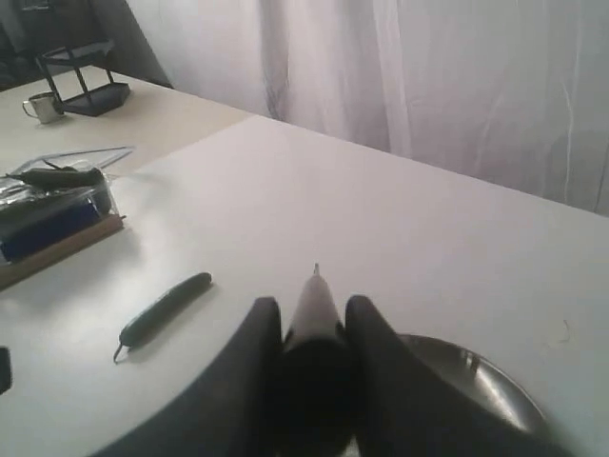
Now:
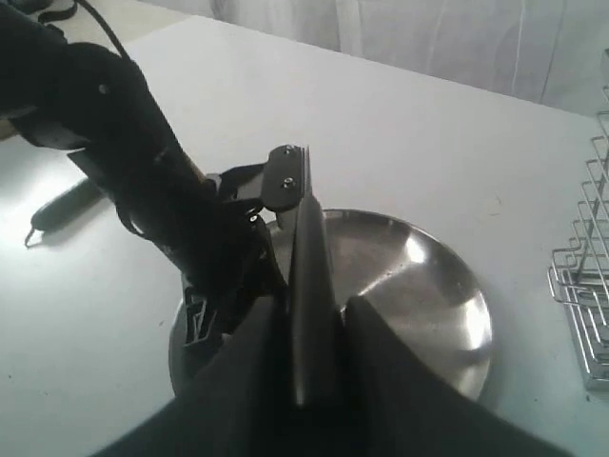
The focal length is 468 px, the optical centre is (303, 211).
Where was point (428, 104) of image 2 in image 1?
[481, 208]
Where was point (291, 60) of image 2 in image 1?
[345, 161]
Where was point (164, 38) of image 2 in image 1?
[226, 139]
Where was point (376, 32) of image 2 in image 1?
[425, 134]
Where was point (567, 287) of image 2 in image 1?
out of view
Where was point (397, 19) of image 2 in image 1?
[445, 124]
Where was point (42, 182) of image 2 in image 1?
[126, 292]
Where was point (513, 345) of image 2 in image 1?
out of view
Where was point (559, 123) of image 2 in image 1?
out of view
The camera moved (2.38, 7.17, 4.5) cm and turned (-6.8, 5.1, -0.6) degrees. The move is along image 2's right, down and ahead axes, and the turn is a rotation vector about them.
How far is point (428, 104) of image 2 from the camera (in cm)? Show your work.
Same point in image 1: (481, 208)
Lens distortion: small
Corrected for the turn = (481, 208) rotated by (6.8, -5.1, 0.6) degrees = (436, 155)
Shift in y = 155 − 104 = 51 px
Pixels from centre = 155 − 211 = -56 px
Depth = (focal length × move down − pixels from centre × move ahead) / shift = (468 × 7.17 − (-56) × 4.5) / 51 = (3355.56 − (-252)) / 51 = 3607.56 / 51 = 70.7 cm
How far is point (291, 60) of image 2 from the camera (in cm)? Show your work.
Same point in image 1: (345, 161)
Lens distortion: small
Corrected for the turn = (345, 161) rotated by (6.8, -5.1, 0.6) degrees = (304, 104)
Shift in y = 104 − 60 = 44 px
Pixels from centre = 104 − 211 = -107 px
Depth = (focal length × move down − pixels from centre × move ahead) / shift = (468 × 7.17 − (-107) × 4.5) / 44 = (3355.56 − (-481.5)) / 44 = 3837.06 / 44 = 87.2 cm
